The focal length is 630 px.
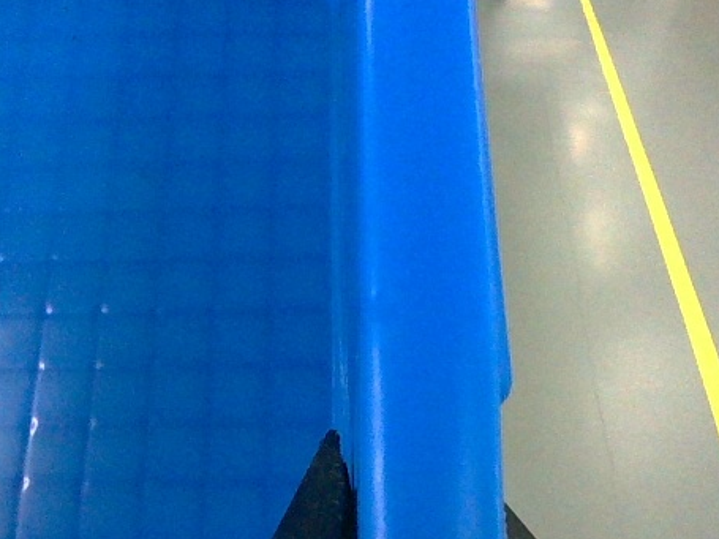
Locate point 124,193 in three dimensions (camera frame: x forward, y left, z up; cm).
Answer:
(24.8, 9.3, 3.0)

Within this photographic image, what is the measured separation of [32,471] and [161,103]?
5.94 inches

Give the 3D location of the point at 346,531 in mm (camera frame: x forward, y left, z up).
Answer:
(71, 1, -30)

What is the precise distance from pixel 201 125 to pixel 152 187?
33mm

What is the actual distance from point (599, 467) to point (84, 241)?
48.47 inches

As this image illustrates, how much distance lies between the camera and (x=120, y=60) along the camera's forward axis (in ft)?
0.875

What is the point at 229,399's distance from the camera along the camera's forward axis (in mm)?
221

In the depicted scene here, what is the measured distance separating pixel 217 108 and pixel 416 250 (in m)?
0.206

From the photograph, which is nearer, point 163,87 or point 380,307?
point 380,307

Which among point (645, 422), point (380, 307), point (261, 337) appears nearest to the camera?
point (380, 307)

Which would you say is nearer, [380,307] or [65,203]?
[380,307]

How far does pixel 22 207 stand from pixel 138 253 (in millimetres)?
52

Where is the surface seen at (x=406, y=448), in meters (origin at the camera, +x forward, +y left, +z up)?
(0.070, -0.005, -0.020)

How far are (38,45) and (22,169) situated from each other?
5.8cm

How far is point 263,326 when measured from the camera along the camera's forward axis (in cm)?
23.0

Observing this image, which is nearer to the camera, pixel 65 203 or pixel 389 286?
pixel 389 286

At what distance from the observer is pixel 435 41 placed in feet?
0.287

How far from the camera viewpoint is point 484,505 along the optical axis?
6.8 cm

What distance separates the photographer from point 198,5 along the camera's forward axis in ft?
0.906

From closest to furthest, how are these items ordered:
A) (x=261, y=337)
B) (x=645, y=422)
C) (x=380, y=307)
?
(x=380, y=307) → (x=261, y=337) → (x=645, y=422)

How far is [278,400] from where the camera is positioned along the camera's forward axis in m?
0.221

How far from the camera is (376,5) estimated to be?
0.290 ft

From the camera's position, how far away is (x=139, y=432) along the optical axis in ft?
0.713
